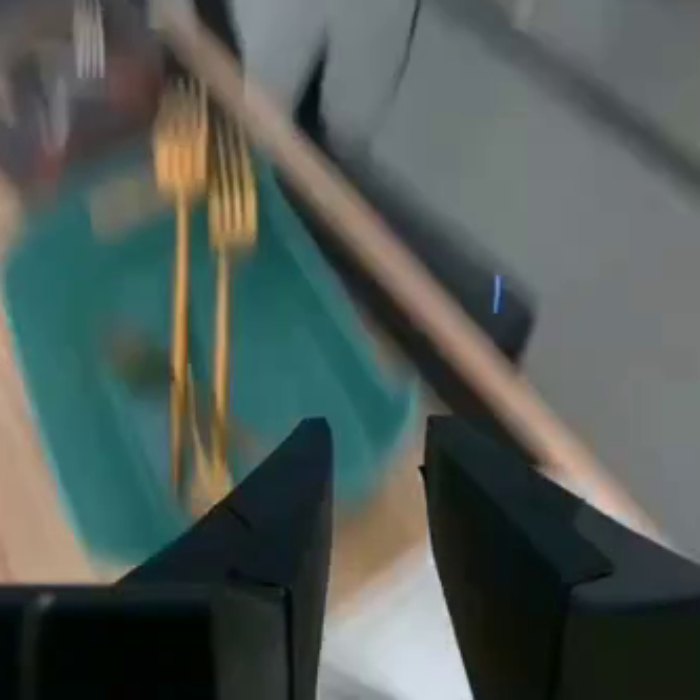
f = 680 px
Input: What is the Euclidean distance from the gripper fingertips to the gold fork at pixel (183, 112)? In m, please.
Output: 0.300
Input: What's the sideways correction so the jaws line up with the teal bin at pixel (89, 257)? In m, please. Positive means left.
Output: 0.133
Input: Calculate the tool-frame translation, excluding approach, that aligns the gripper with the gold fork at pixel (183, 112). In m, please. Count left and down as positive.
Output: 0.085, -0.034
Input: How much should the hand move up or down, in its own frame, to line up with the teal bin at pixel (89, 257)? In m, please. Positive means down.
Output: 0.037
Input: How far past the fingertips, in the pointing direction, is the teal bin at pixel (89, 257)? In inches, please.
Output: 9.9
